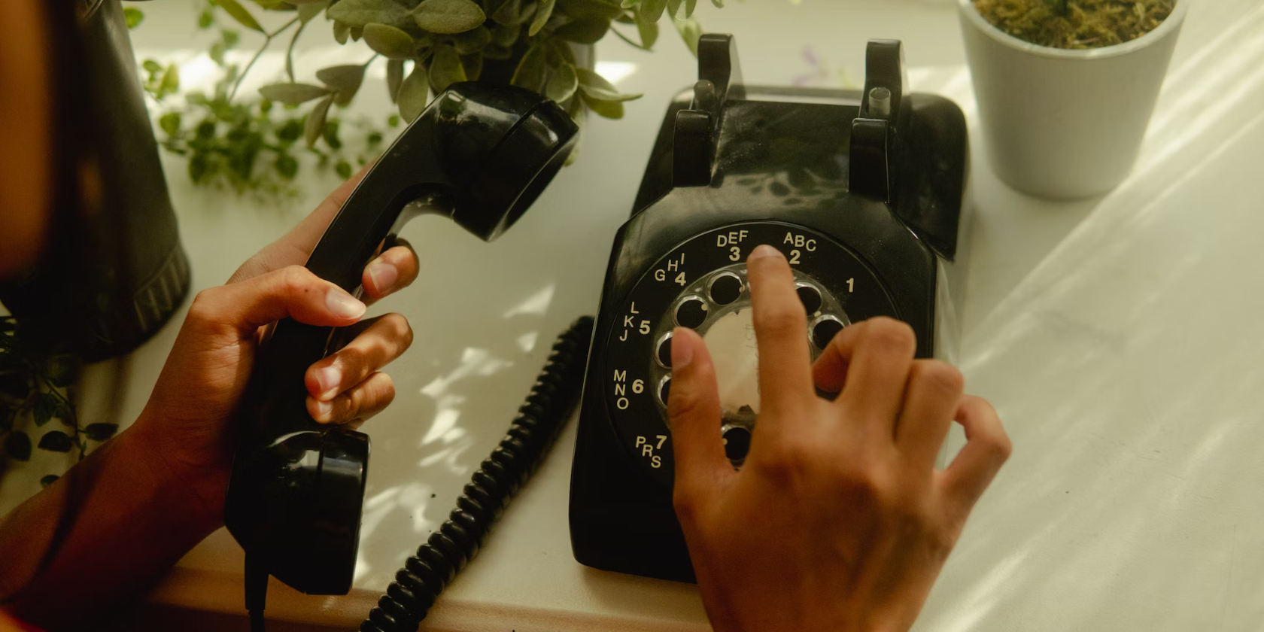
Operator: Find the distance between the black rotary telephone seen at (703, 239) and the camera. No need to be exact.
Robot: 58 cm
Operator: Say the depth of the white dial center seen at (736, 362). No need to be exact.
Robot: 55 cm
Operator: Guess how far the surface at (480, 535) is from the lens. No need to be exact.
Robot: 59 cm
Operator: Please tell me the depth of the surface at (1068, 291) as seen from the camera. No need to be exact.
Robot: 65 cm
